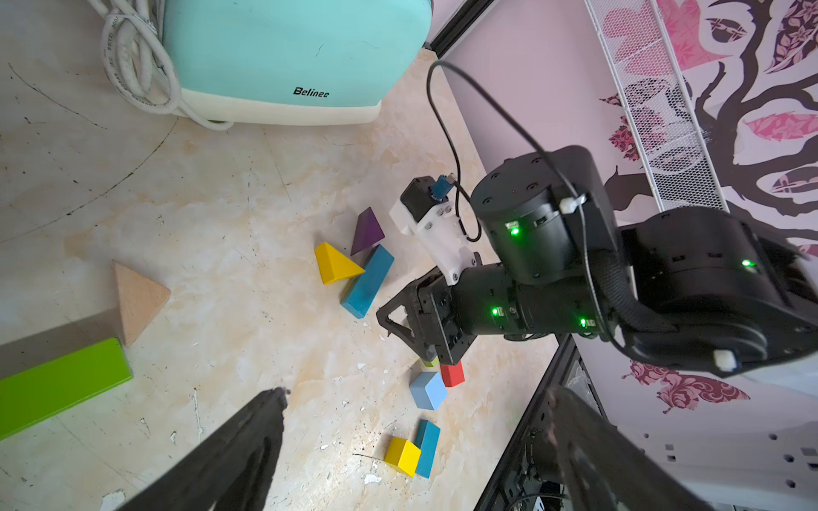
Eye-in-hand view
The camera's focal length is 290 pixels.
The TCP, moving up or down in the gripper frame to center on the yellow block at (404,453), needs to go 9 in down.
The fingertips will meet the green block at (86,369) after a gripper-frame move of 8 in to the left, 2 in down and 2 in forward.
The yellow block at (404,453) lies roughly 10 in from the fingertips.
